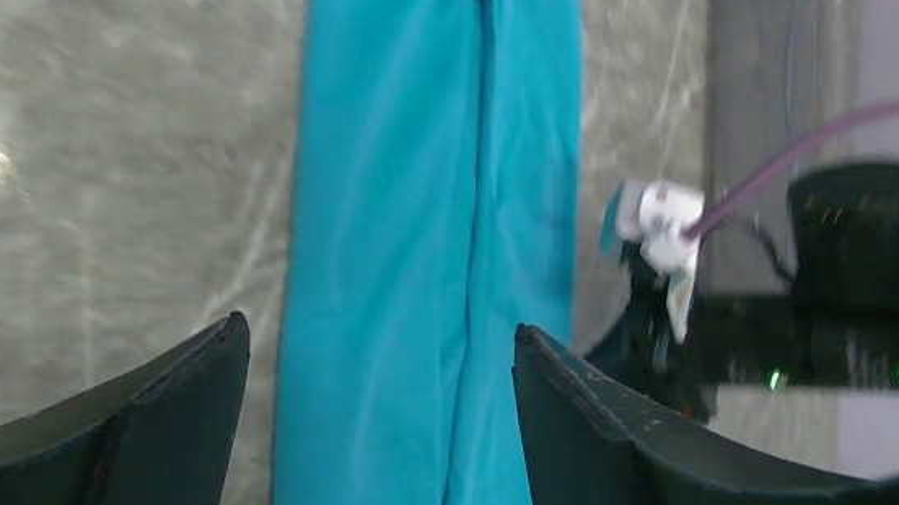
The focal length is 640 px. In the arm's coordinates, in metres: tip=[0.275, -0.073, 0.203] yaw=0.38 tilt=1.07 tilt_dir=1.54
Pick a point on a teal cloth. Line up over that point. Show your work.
Teal cloth: at (437, 175)
Where the gripper would land: (163, 312)
Gap right in the image ≈ 0.152 m
Gap up in the image ≈ 0.081 m
Image right, in the arm's axes = (cos(yaw), sin(yaw)) = (cos(0.38), sin(0.38)) = (0.929, 0.371)
Image up, in the arm's axes = (-sin(yaw), cos(yaw)) = (-0.371, 0.929)
Move = gap right · image right + gap up · image up = 0.152 · (0.929, 0.371) + 0.081 · (-0.371, 0.929) = (0.111, 0.132) m
Target = tip + move = (0.275, -0.073) + (0.111, 0.132) = (0.386, 0.059) m
Length of the move = √(0.111² + 0.132²) = 0.172 m
Lined up before the move (within 0.02 m)? 0.172 ≥ 0.02, so no
